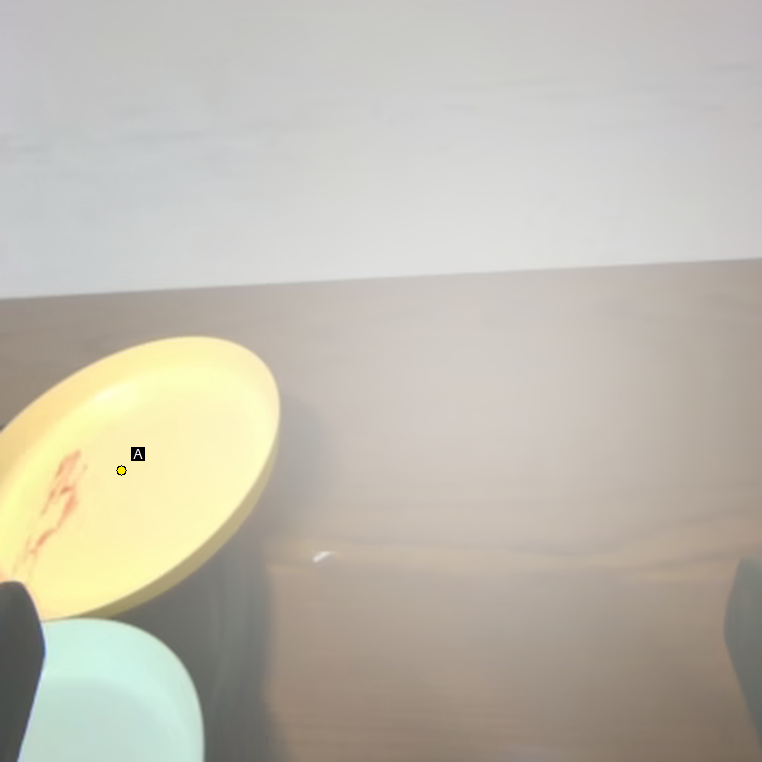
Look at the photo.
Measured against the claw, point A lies left.
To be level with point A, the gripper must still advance 24.8 centimetres.
